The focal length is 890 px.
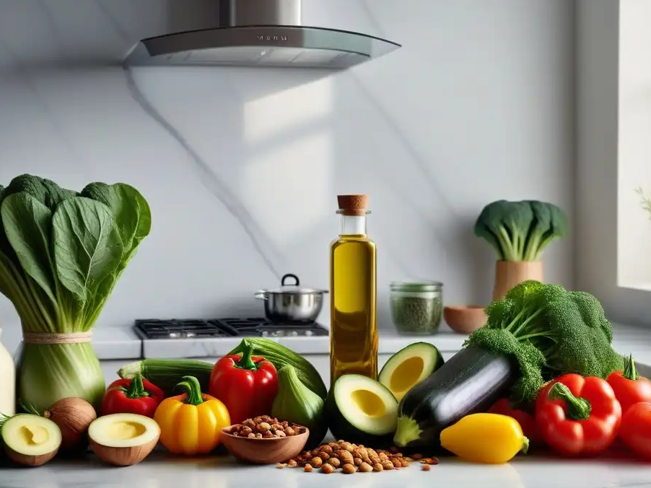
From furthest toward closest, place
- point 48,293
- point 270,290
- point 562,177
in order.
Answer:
point 562,177 → point 270,290 → point 48,293

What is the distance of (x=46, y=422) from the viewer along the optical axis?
1163 millimetres

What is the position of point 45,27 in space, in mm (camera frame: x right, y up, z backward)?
(-965, 748, -3072)

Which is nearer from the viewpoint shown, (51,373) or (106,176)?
(51,373)

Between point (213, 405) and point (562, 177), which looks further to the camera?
point (562, 177)

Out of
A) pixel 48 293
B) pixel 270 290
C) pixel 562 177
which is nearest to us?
pixel 48 293

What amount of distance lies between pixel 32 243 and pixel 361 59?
6.96ft

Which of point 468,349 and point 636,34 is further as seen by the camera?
point 636,34

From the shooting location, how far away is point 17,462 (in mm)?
1142

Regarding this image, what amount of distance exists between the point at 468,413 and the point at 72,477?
524 millimetres

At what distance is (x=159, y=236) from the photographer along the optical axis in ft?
10.5

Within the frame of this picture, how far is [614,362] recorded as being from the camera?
137 cm

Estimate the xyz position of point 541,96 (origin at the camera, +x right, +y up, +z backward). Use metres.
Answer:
(0.87, 0.59, -3.56)

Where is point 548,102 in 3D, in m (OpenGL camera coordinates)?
(0.90, 0.57, -3.57)

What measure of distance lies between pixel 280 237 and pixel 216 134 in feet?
1.46

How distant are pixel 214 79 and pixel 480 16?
42.5 inches

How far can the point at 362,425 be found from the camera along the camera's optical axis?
3.98 ft

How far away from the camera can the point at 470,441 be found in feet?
3.84

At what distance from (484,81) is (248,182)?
1.02 meters

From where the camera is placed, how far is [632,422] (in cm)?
120

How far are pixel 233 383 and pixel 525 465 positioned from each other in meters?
0.41

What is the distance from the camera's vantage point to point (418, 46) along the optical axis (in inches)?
134

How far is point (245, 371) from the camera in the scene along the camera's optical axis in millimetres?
1265
